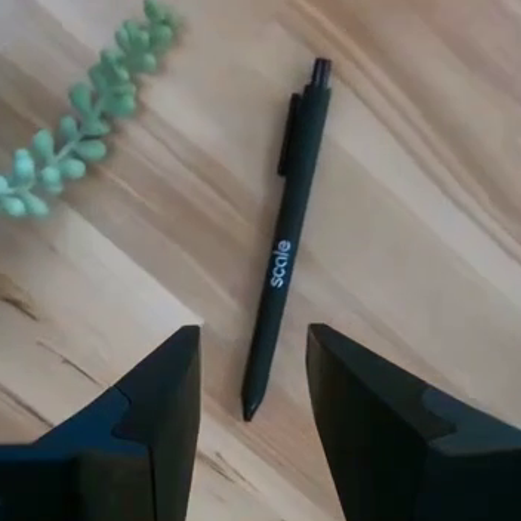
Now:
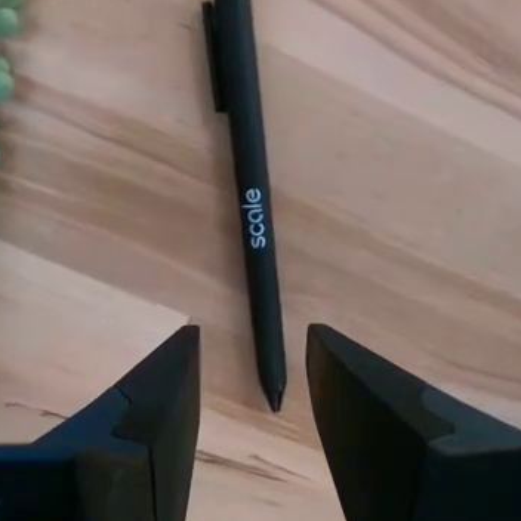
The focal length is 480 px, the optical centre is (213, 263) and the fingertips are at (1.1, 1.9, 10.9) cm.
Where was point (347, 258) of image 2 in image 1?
[340, 317]
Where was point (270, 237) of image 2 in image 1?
[286, 281]
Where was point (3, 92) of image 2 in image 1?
[127, 111]
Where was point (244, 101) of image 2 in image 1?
[301, 173]
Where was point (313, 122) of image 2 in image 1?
[347, 204]
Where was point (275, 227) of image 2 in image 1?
[293, 274]
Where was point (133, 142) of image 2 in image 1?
[206, 176]
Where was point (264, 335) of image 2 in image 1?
[257, 355]
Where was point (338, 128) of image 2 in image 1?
[364, 215]
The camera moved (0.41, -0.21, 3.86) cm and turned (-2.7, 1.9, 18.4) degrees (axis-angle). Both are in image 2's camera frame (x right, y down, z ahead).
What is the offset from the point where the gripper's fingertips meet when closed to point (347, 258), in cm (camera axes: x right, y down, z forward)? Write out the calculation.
In image 1: (340, 317)
Lens distortion: small
With the camera's turn undone = (340, 317) rotated by (2.7, -1.9, -18.4) degrees = (330, 254)
Parallax in x = 330 − 347 = -17 px
Pixels from centre = 330 − 213 = 117 px
Depth = (focal length × move right − pixels from centre × move ahead) ÷ parallax = (480 × 0.41 − 117 × 3.86) ÷ (-17) = (196.8 − 451.62) ÷ (-17) = -254.82 ÷ (-17) = 15.0 cm
Right of the camera = (x − centre x) × depth ÷ focal length = (347 − 213) × 15.0 ÷ 480 = 4.2 cm
Down from the camera = (y − centre y) × depth ÷ focal length = (258 − 263) × 15.0 ÷ 480 = -0.2 cm
From the fingertips = (right, down, depth) − fingertips = (4.2, -0.2, 15.0) − (1.1, 1.9, 10.9) = (3.1, -2.1, 4.1) cm
Is that point where the fingertips would close? no
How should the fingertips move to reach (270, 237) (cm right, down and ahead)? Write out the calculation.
In image 1: (286, 281)
Lens distortion: small
With the camera's turn undone = (286, 281) rotated by (2.7, -1.9, -18.4) degrees = (268, 237)
Parallax in x = 268 − 270 = -2 px, too small to triangulate
Depth by eye ≈ 15.0 cm
Right of the camera = (x − centre x) × depth ÷ focal length = (270 − 213) × 15.0 ÷ 480 = 1.8 cm
Down from the camera = (y − centre y) × depth ÷ focal length = (237 − 263) × 15.0 ÷ 480 = -0.8 cm
From the fingertips = (right, down, depth) − fingertips = (1.8, -0.8, 15.0) − (1.1, 1.9, 10.9) = (0.7, -2.7, 4.1) cm
Is that point where the fingertips would close? no
